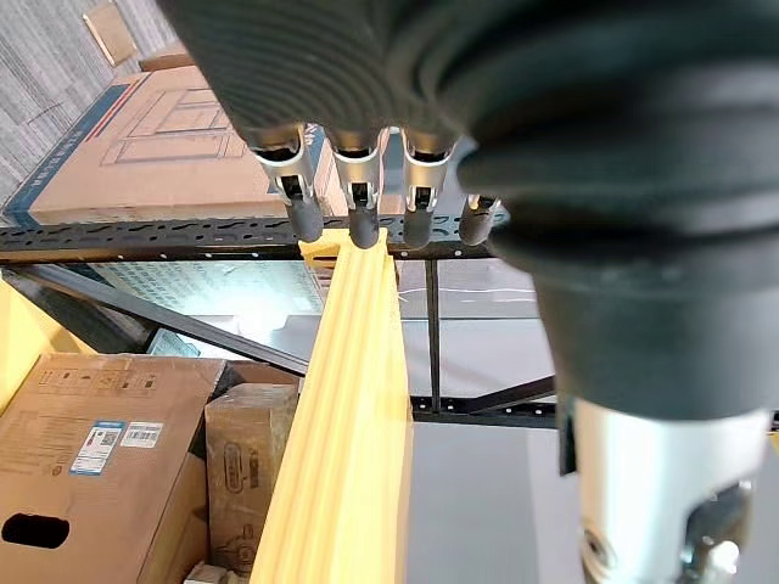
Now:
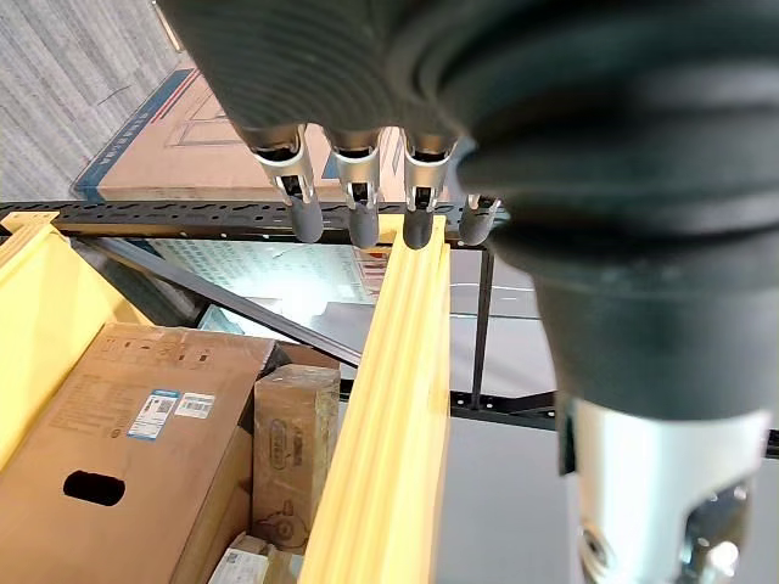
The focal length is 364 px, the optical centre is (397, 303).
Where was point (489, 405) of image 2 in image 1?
[450, 407]
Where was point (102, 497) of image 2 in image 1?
[45, 539]
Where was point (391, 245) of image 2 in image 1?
[335, 258]
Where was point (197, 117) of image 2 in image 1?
[135, 134]
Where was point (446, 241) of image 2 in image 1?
[389, 252]
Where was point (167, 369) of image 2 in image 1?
[110, 398]
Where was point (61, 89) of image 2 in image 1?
out of view
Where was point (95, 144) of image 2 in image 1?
[25, 165]
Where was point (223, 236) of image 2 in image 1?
[163, 257]
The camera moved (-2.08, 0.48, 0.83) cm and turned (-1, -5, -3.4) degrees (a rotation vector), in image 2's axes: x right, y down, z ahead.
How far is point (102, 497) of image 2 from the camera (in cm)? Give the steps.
In image 1: (45, 539)
Lens distortion: small
Corrected for the turn = (45, 539) rotated by (1, 5, 3.4) degrees = (93, 494)
Disparity in x = 93 - 102 = -9 px, too small to triangulate
Depth by eye ≈ 38.7 cm
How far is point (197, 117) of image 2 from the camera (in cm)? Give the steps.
In image 1: (135, 134)
Lens distortion: small
Corrected for the turn = (135, 134) rotated by (1, 5, 3.4) degrees = (188, 122)
Disparity in x = 188 - 197 = -9 px, too small to triangulate
Depth by eye ≈ 72.6 cm
